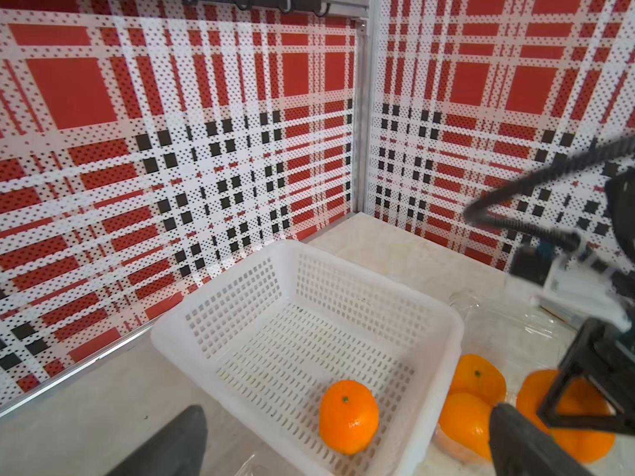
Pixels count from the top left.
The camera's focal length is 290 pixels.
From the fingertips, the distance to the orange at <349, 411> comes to 26.9 centimetres.
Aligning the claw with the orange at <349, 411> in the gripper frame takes 0.3 centimetres to the right and 21.4 centimetres down.
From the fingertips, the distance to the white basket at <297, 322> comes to 43.4 centimetres.
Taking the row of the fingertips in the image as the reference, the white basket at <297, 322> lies above it.
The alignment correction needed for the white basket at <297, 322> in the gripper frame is 8.6 centimetres to the left and 24.3 centimetres down.
